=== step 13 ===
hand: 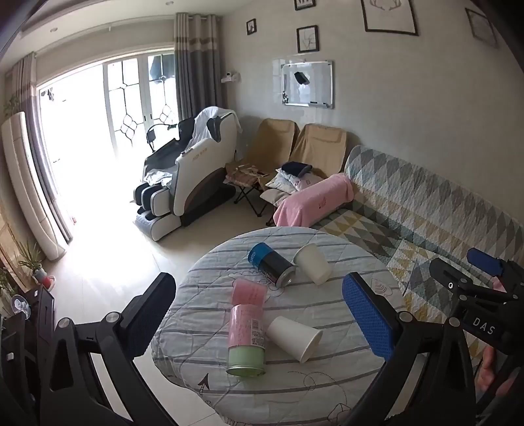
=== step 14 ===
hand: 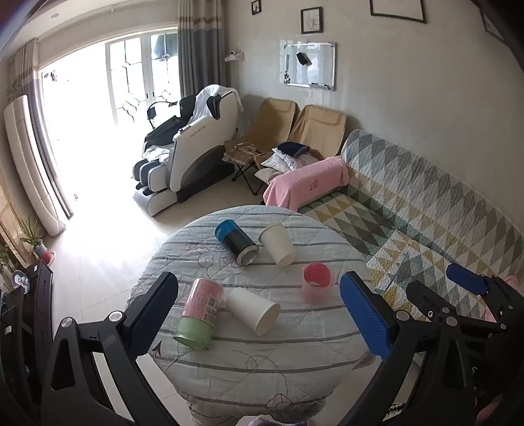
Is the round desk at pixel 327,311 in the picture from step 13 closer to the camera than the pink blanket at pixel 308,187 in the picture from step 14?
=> yes
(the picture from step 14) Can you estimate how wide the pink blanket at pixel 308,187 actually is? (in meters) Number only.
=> 0.220
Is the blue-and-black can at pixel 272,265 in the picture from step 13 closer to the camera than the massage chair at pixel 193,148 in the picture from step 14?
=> yes
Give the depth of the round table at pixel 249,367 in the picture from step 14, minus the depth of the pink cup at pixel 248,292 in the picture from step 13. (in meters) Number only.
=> -0.104
